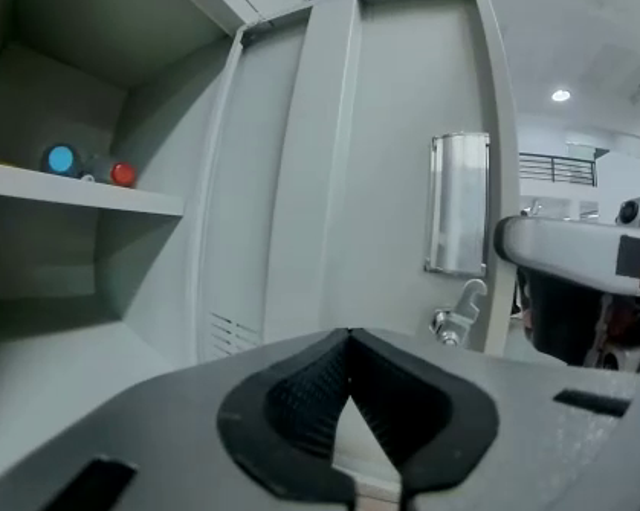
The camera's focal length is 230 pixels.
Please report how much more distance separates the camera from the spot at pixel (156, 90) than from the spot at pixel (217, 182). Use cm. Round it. 7
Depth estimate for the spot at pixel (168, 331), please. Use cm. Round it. 27
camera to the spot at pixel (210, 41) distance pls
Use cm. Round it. 23
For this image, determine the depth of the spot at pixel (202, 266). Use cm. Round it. 21
